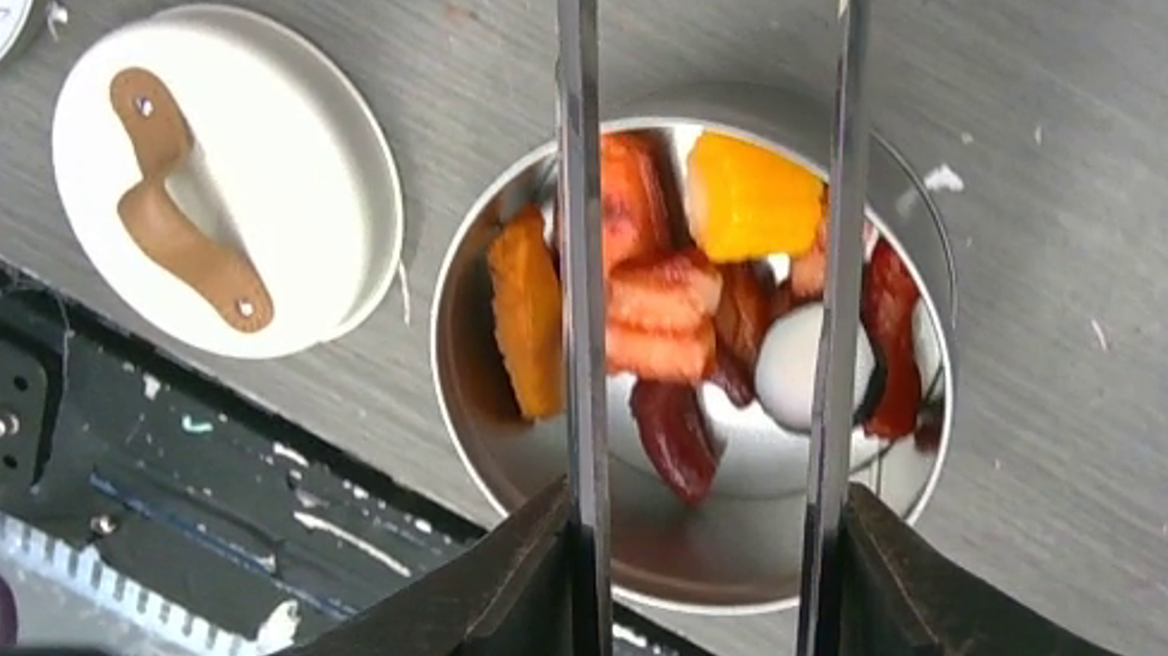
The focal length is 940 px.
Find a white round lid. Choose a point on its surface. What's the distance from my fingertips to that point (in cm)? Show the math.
Where the fingertips would meet: pixel (708, 499), depth ≈ 14.9 cm
White round lid: pixel (226, 178), depth ≈ 27.7 cm
Ahead = object depth − fingertip depth = 27.7 − 14.9 = 12.8 cm
Right of the fingertips ≈ -14.5 cm
Down from the fingertips ≈ -8.0 cm
Distance = √(ahead² + right² + down²) = √(12.8² + (-14.5)² + (-8.0)²) = 20.9 cm
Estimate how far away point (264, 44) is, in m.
0.269
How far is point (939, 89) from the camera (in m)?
0.253
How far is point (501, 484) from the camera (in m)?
0.262
